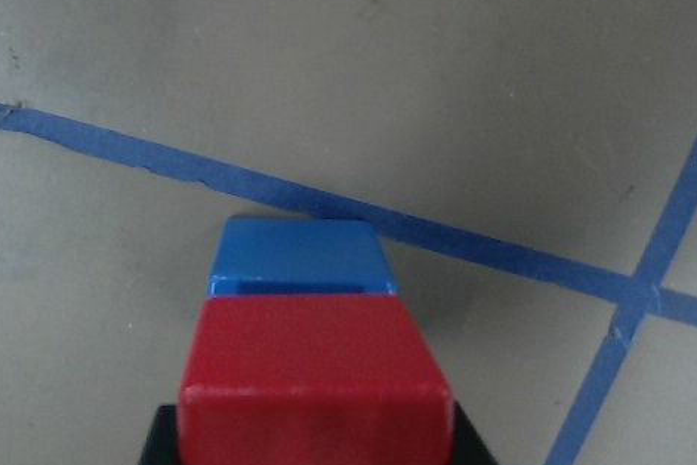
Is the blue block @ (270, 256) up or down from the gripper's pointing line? up
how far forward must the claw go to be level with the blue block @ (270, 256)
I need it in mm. 37 mm
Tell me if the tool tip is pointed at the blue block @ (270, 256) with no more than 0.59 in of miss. no
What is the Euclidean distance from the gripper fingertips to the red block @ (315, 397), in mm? 36 mm
